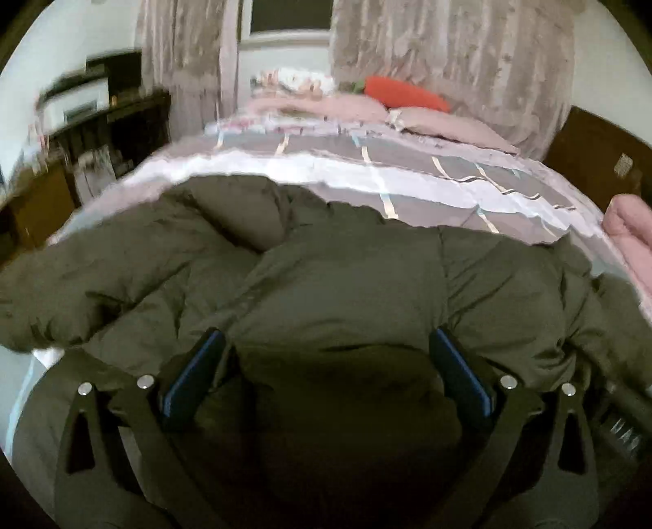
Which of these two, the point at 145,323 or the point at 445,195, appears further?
the point at 445,195

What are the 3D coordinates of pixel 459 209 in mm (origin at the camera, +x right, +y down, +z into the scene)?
(250, -92, 415)

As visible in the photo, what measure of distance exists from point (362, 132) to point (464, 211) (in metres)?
0.534

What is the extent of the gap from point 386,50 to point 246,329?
151.7cm

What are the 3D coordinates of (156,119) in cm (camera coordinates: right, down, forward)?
(-112.9, -93.1, 119.5)

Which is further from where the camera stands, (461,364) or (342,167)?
(342,167)

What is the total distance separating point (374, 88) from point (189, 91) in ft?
3.477

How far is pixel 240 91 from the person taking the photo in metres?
1.246

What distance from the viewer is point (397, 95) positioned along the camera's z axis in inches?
42.19

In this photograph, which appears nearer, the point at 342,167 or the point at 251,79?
the point at 342,167

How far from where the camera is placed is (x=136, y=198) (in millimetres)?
371

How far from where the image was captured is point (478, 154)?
83.1 cm

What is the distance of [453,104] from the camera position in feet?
3.748

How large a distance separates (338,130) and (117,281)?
79.8cm

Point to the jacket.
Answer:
(346,285)

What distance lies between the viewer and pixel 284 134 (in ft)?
2.239

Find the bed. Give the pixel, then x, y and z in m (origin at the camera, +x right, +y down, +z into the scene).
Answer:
[408,175], at (0.180, -0.183, 0.509)

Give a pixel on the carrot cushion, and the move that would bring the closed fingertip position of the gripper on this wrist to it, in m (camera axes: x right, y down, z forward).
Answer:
(404, 94), offset (0.412, -0.903, 0.938)

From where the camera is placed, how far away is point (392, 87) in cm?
107.0

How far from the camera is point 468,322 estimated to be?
16.3 cm
